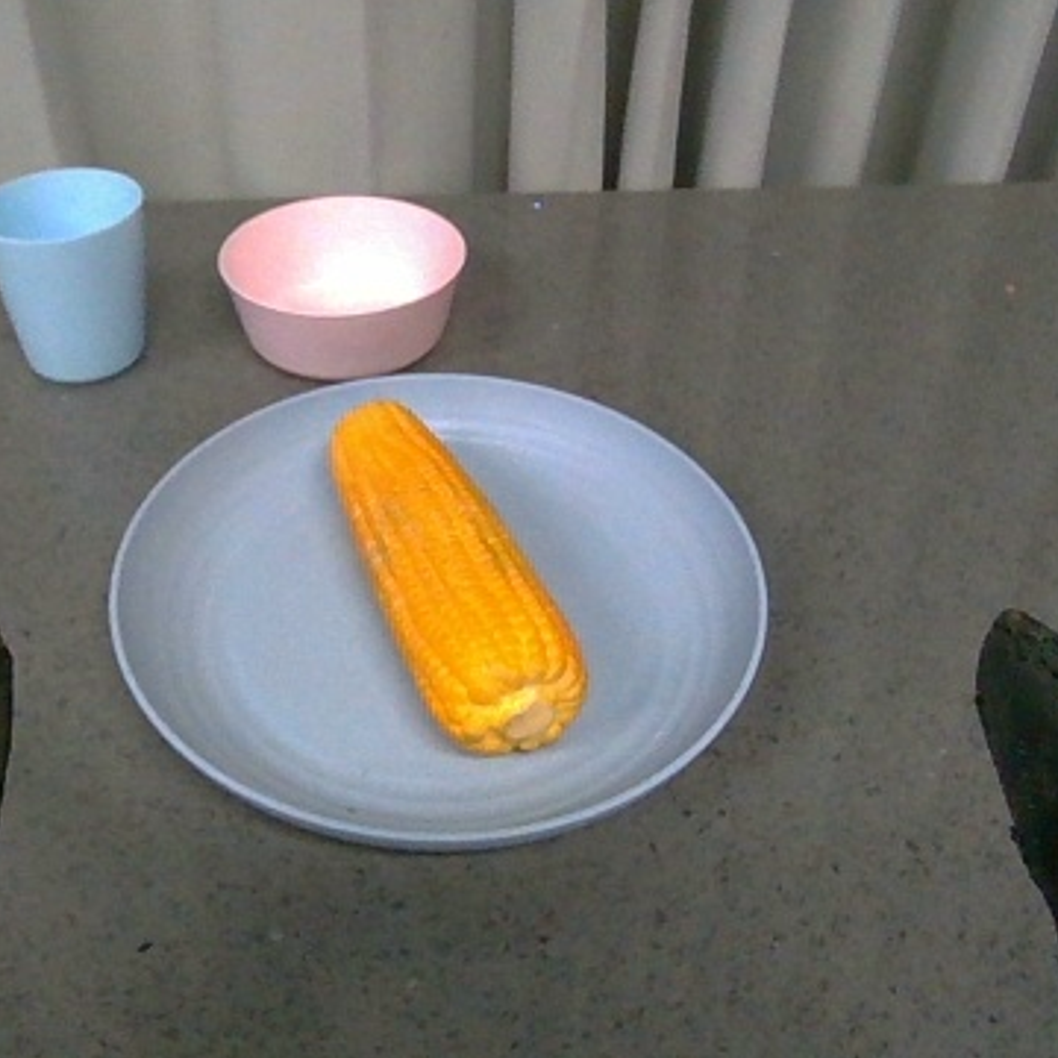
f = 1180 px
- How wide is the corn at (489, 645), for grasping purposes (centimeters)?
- 4.8 cm wide.
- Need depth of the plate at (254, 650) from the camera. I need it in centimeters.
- That's 40.1 cm.
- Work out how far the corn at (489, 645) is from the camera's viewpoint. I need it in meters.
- Approximately 0.349 m.
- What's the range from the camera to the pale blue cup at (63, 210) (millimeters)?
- Around 560 mm.
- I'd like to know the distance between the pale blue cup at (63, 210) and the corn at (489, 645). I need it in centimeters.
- Around 32.5 cm.
